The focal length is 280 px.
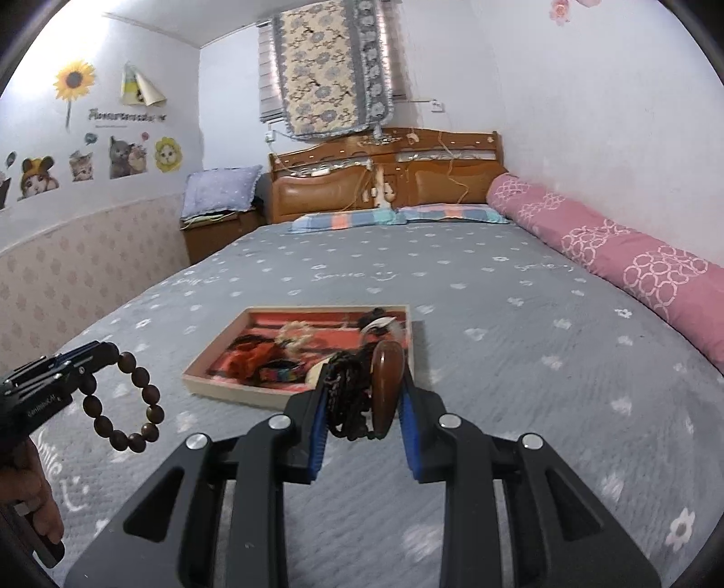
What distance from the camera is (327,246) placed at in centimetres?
117.1

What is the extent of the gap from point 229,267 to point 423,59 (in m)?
2.047

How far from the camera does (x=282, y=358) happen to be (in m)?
0.394

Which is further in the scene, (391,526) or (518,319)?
(518,319)

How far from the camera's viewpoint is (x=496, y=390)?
31.8 cm

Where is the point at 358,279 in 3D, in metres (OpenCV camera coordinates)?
(-0.014, -0.046, 0.757)

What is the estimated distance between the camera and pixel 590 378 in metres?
0.286

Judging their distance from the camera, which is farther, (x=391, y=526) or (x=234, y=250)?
(x=234, y=250)

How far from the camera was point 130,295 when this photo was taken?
4.480 ft

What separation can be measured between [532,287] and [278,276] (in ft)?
2.417

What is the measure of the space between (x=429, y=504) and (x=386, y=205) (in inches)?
73.85

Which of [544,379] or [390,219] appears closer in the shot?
[544,379]

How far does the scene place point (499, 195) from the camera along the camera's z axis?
1.499 meters

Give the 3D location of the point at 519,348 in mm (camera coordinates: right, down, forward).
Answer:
(246, 83, 387)

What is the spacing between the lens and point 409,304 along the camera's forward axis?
588 mm

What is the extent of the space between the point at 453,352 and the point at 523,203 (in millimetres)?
1250

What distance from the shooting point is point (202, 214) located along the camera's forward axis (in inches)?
71.68
